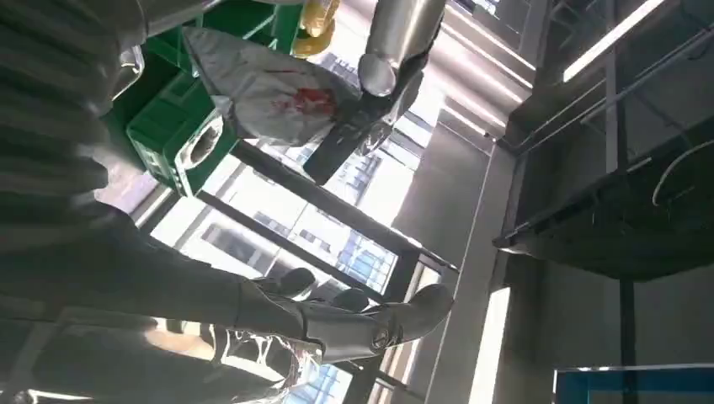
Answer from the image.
Input: What depth does the camera see point (141, 121) at?
(A) 707mm
(B) 1471mm
(C) 3063mm
(D) 6378mm
Output: A
Input: So how far away from us is point (249, 33) in this picture?
(A) 1018mm
(B) 703mm
Output: B
Input: Give me the depth of point (167, 141).
(A) 394mm
(B) 709mm
(C) 1276mm
Output: B
Input: What distance separates point (169, 105) from the camera?
(A) 1532mm
(B) 735mm
(C) 352mm
Output: B
Input: For this image, determine the depth of point (147, 135).
(A) 702mm
(B) 332mm
(C) 157mm
Output: A
Input: Point (147, 135) and point (169, 105): distance?
(A) 116mm
(B) 79mm
(C) 170mm
Output: B
